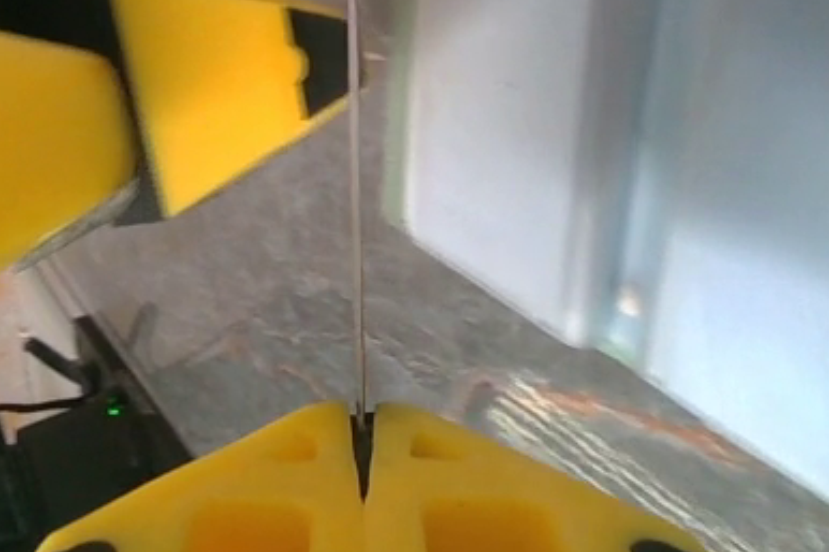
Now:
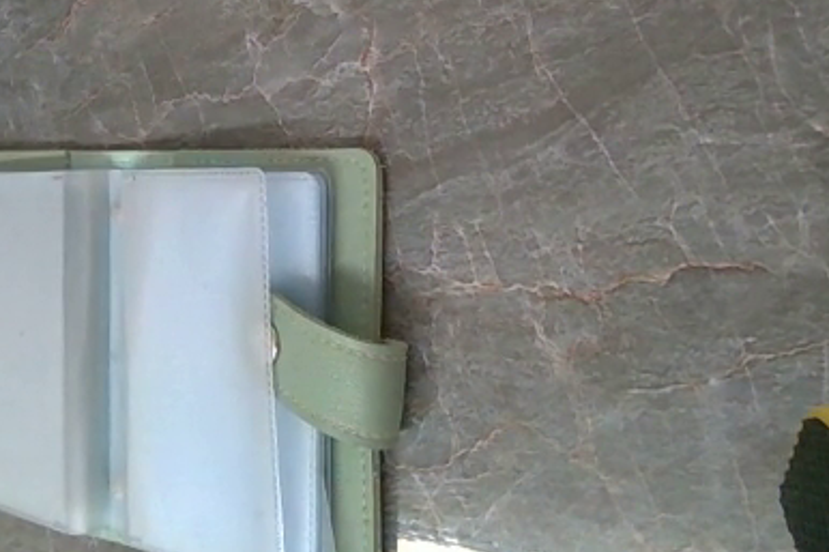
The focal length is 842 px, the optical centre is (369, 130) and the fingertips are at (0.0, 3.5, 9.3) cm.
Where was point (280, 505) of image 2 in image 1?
out of view
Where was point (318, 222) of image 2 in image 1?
out of view
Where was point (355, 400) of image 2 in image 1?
out of view
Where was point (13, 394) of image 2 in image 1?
[493, 154]
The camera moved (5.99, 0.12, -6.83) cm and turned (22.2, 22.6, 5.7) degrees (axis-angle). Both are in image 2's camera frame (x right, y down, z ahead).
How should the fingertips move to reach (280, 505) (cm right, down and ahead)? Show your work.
Match in image 1: out of view, so can't triangulate
Estimated depth ≈ 18.4 cm
Right of the camera = (x - centre x) × depth / focal length = (280 - 369) × 18.4 / 842 = -1.9 cm
Down from the camera = (y - centre y) × depth / focal length = (505 - 130) × 18.4 / 842 = 8.2 cm
Offset = (right, down, depth) - fingertips = (-1.9, 8.2, 18.4) - (0.0, 3.5, 9.3) = (-1.9, 4.7, 9.1) cm
Between the fingers? no
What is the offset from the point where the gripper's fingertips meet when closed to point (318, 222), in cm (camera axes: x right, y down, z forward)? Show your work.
Match in image 1: out of view, so can't triangulate
Estimated depth ≈ 18.3 cm
Right of the camera = (x - centre x) × depth / focal length = (318 - 369) × 18.3 / 842 = -1.1 cm
Down from the camera = (y - centre y) × depth / focal length = (222 - 130) × 18.3 / 842 = 2.0 cm
Offset = (right, down, depth) - fingertips = (-1.1, 2.0, 18.3) - (0.0, 3.5, 9.3) = (-1.1, -1.5, 9.0) cm
Between the fingers? no
